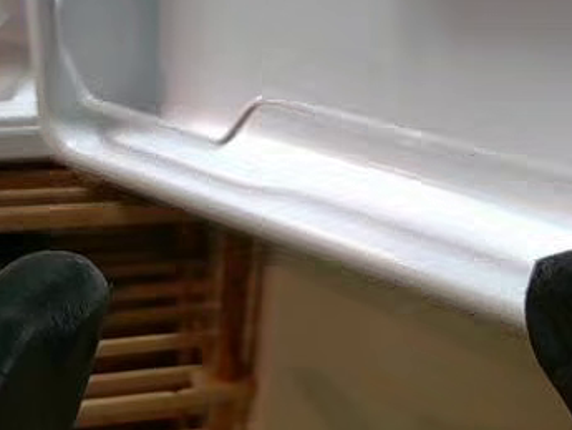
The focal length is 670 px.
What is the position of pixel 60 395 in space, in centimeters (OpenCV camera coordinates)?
(-2.8, 2.2, 8.0)

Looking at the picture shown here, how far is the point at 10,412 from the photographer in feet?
0.216

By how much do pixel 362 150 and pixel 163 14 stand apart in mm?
133

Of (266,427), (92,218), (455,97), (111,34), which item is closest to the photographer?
(455,97)

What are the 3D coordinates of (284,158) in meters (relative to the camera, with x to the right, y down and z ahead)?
(-0.001, -0.024, 0.283)

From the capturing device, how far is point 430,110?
0.260 metres

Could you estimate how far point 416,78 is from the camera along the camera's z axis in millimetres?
261

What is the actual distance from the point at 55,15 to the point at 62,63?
0.023 m

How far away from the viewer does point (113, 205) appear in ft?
1.458

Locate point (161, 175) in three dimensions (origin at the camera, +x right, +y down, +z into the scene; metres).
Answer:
(-0.056, -0.018, 0.299)

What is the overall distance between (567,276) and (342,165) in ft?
0.615

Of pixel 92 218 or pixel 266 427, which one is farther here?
pixel 266 427

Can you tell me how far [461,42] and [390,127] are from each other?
4.1 cm

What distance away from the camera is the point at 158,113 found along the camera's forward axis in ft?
1.227

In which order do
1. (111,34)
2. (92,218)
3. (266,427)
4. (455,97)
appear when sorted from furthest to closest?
(266,427), (92,218), (111,34), (455,97)

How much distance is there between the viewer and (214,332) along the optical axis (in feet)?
1.770

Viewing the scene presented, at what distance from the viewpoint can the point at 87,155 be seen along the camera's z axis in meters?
0.322

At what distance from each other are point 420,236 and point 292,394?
1.152 ft

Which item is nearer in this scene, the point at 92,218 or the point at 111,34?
the point at 111,34

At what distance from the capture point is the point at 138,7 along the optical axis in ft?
1.130

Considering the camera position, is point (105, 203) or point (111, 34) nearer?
point (111, 34)

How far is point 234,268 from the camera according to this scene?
1.623 feet

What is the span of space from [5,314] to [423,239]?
184 millimetres
